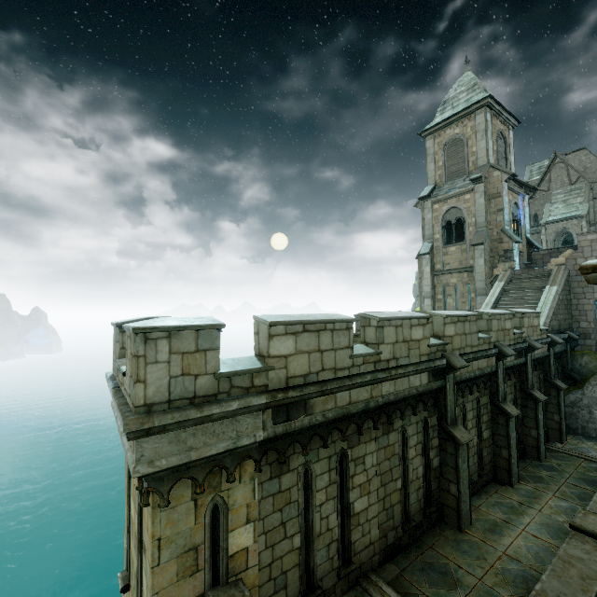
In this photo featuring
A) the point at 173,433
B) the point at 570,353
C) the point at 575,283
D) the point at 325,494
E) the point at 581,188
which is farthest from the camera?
the point at 581,188

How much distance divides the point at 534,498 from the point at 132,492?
38.7ft

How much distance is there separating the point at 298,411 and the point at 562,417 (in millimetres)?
14751

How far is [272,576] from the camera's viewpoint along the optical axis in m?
5.46

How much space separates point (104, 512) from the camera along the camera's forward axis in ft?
159

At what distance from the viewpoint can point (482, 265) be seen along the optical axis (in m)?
21.4

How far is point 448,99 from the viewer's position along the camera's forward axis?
25922mm

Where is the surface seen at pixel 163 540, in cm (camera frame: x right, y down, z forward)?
(-203, 364, 449)

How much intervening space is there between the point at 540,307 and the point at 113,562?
61.4 metres

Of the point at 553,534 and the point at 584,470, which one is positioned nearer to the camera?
the point at 553,534

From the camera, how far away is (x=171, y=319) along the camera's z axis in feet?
15.9

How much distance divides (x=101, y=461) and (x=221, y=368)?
228 ft

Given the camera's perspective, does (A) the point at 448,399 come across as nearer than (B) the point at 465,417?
Yes

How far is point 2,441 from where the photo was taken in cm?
7075

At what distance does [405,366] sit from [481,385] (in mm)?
5054

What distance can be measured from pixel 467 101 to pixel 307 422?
29.2 meters

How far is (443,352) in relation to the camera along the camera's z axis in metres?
8.77

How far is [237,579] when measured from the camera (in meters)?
5.09

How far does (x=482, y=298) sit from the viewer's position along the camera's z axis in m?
21.4

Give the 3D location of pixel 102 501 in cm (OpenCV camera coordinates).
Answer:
(-3293, 3403, 5006)

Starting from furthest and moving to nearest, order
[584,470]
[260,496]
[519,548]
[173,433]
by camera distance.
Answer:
[584,470] → [519,548] → [260,496] → [173,433]

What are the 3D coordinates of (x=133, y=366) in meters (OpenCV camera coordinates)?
(-2.36, 0.97, 4.28)

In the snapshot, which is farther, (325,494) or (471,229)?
(471,229)
